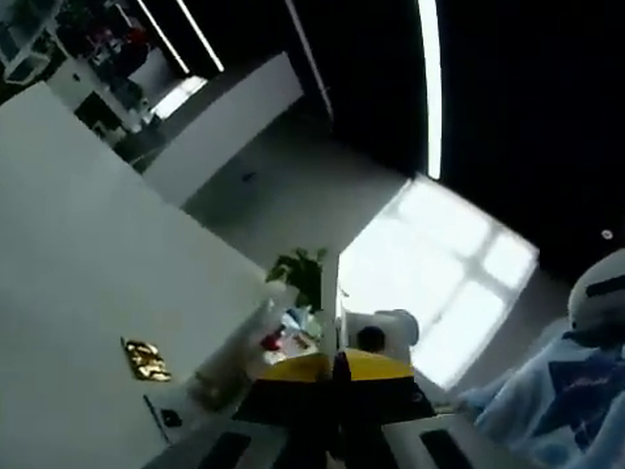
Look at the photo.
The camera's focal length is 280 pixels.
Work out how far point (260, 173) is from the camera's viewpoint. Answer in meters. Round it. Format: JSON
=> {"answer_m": 3.69}
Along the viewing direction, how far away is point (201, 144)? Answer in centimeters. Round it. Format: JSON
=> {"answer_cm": 282}
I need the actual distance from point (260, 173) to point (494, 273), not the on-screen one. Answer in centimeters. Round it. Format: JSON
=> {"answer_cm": 311}
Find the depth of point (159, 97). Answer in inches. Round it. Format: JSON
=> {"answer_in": 163}
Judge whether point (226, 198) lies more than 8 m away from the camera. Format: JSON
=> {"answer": false}
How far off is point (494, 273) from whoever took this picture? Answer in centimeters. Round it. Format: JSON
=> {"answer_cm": 230}
